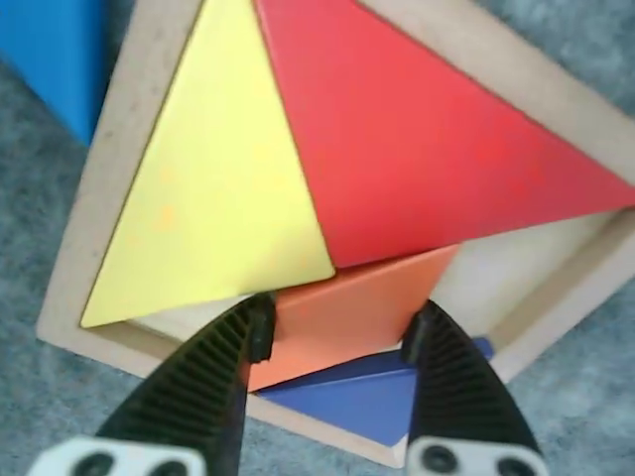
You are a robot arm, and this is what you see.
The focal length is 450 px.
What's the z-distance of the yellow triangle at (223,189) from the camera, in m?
roughly 0.102 m
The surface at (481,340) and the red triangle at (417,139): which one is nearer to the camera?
the red triangle at (417,139)
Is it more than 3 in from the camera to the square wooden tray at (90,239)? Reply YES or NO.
YES
